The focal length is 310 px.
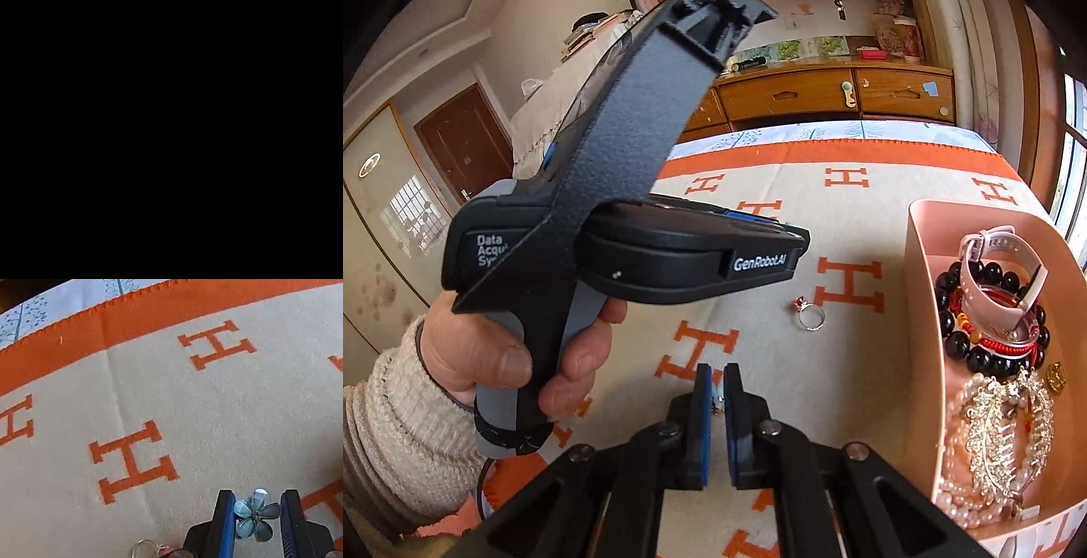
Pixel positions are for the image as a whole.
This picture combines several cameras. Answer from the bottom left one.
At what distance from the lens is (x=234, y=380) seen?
7.76 inches

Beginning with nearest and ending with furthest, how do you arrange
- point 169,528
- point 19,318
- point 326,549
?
point 326,549
point 169,528
point 19,318

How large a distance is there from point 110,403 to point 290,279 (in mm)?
206

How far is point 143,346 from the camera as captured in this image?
23.6 cm

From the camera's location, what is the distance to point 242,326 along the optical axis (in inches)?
9.00

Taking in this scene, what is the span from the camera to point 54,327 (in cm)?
28.5

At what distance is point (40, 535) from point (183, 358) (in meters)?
0.153

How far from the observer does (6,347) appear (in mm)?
290

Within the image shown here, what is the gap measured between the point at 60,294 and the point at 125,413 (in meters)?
0.226

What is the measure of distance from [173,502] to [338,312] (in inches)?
8.04

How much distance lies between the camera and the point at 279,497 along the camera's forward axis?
145 mm

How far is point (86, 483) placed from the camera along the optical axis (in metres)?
0.176

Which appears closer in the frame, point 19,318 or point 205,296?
point 205,296

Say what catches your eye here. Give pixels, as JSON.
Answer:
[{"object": "ring", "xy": [144, 553]}]

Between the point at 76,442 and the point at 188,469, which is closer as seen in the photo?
the point at 188,469

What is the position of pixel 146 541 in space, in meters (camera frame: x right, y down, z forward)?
(-0.015, 0.062, 0.148)

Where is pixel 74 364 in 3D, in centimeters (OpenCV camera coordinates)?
(-8.2, -4.3, 24.3)

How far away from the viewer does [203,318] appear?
0.243 metres
